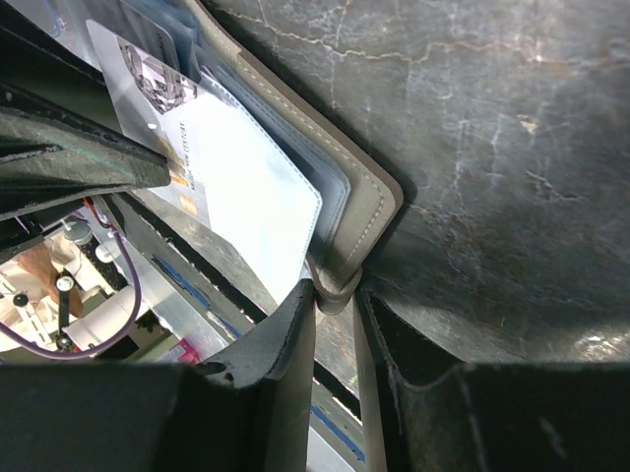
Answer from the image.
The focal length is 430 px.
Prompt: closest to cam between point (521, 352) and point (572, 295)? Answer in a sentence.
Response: Measured from the camera, the closer of point (521, 352) and point (572, 295) is point (572, 295).

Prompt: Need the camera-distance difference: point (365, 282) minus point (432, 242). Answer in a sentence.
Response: The depth of point (365, 282) exceeds that of point (432, 242) by 3.9 centimeters.

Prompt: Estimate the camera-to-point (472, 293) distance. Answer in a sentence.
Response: Point (472, 293) has a depth from the camera of 10.7 centimeters.

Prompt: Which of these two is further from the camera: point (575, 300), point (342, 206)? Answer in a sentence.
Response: Checking point (575, 300) against point (342, 206), the farther from the camera turns out to be point (342, 206).

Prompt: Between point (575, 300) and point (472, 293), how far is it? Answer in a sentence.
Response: Point (472, 293) and point (575, 300) are 2.7 centimeters apart.

